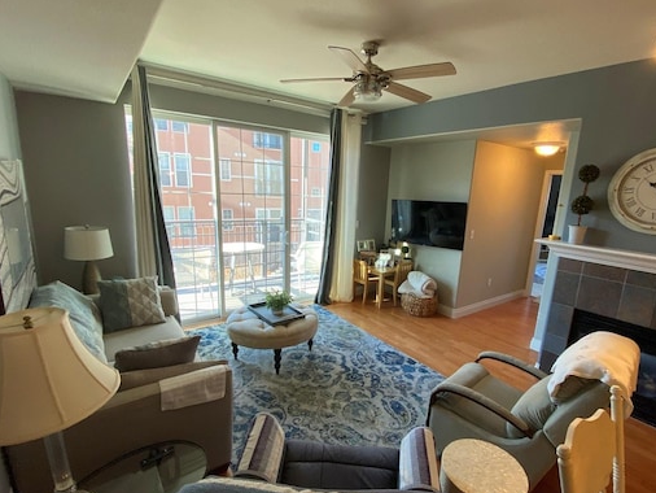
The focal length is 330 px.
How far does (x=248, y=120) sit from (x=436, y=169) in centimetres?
247

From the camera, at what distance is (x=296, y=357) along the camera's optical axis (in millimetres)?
3196

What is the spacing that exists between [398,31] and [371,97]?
42cm

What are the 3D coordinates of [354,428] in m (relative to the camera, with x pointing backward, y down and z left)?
(-2.26, 1.29, -0.20)

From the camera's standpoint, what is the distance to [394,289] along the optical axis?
15.5 feet

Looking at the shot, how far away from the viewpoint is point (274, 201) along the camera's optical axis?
4.38 meters

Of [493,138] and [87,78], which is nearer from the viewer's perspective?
[87,78]

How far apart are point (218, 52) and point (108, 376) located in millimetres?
2577

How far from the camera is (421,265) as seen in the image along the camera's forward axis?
4.74 m

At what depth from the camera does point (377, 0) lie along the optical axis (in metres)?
1.88

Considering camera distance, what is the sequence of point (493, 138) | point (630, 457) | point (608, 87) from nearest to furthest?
1. point (630, 457)
2. point (608, 87)
3. point (493, 138)

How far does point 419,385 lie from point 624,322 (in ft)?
5.64

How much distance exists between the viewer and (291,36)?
7.86ft

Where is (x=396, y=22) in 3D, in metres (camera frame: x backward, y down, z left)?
(-2.11, -1.38, -0.44)

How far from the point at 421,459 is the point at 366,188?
406cm

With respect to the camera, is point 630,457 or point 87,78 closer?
point 630,457

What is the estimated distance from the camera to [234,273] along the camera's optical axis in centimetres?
431

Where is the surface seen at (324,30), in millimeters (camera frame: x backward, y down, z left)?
(-2263, -1413, 7)

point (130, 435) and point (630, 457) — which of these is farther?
point (630, 457)

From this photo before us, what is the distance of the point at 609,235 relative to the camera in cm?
259

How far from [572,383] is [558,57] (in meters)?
2.34

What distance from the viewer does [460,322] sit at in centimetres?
418

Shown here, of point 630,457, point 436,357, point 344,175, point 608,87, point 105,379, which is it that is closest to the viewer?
point 105,379
